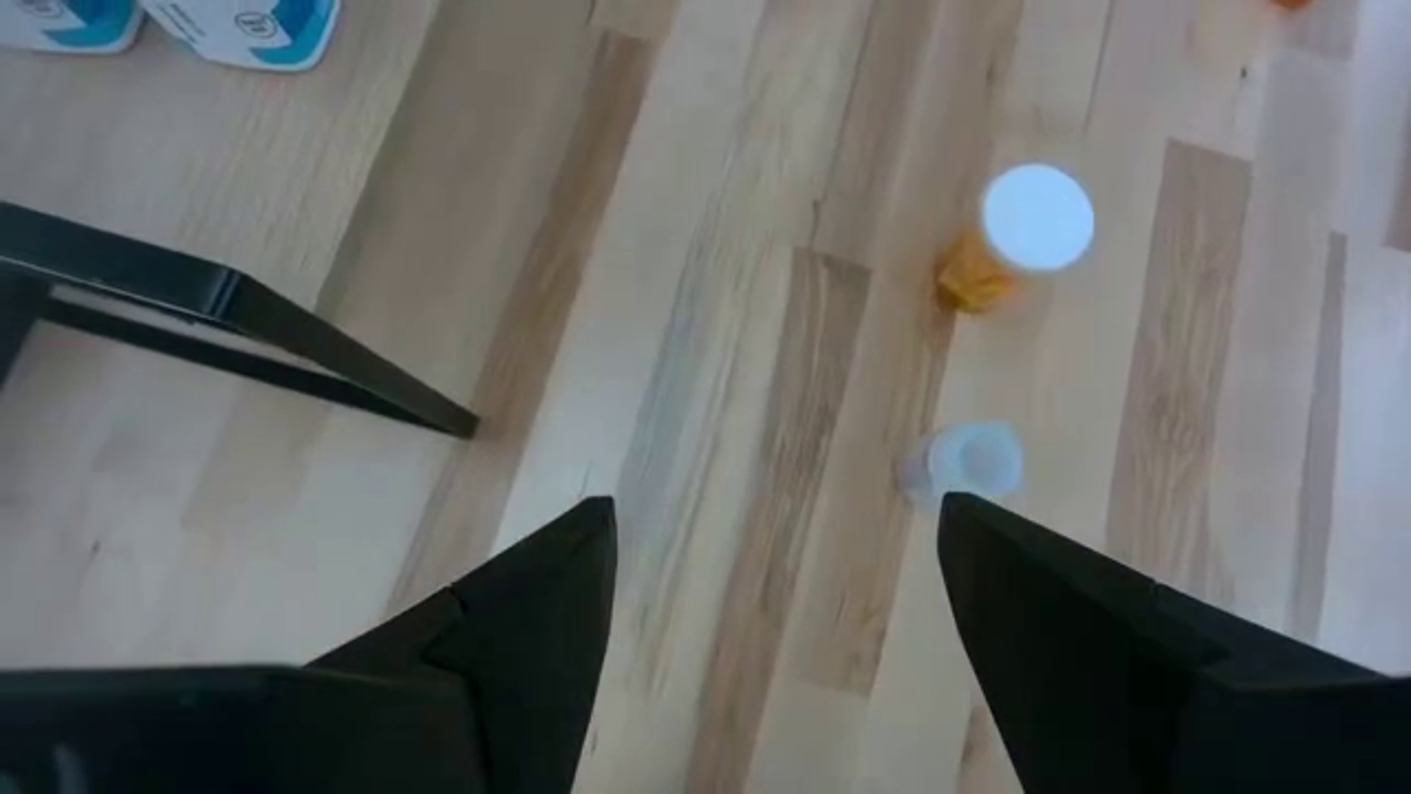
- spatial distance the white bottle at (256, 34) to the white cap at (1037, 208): 26.4 cm
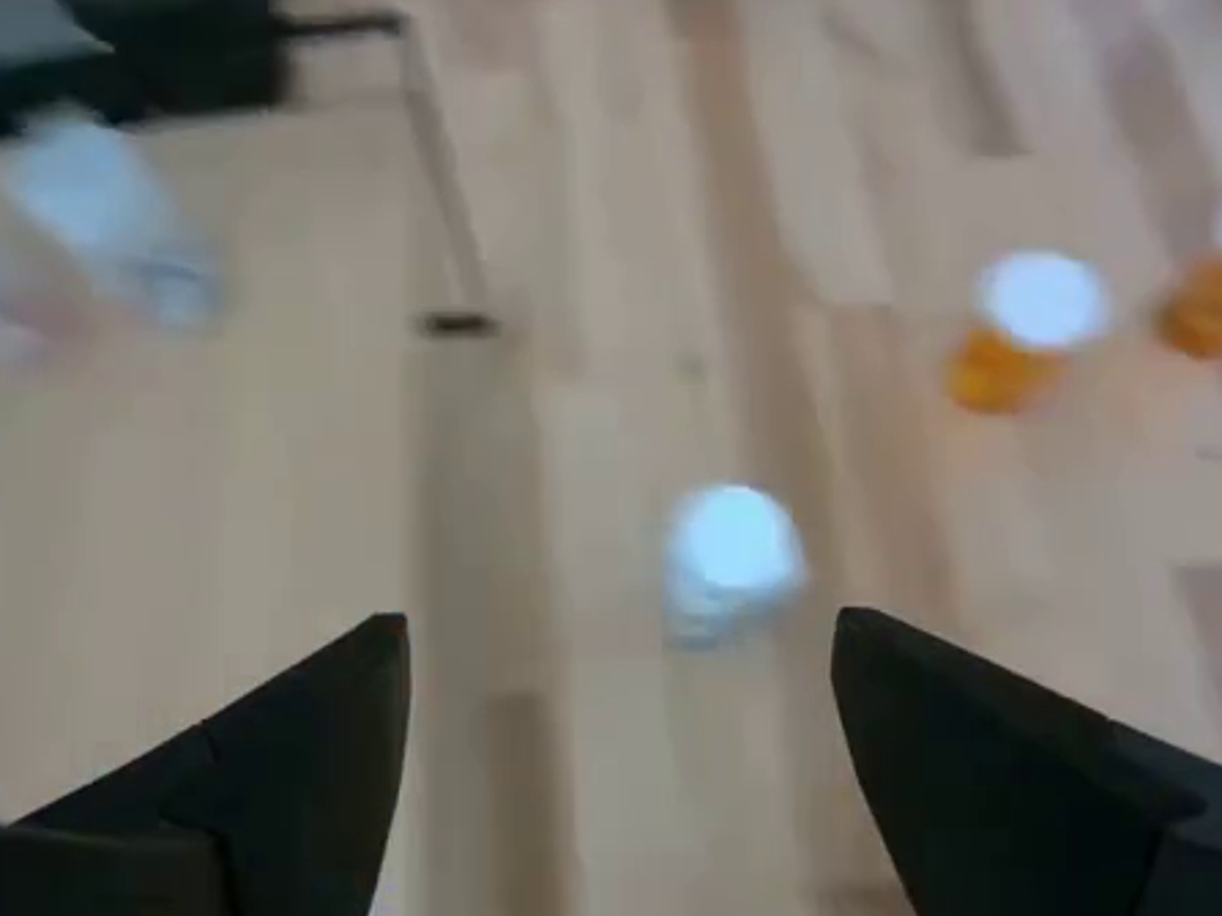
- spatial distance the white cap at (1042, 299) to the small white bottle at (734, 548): 17.2 cm
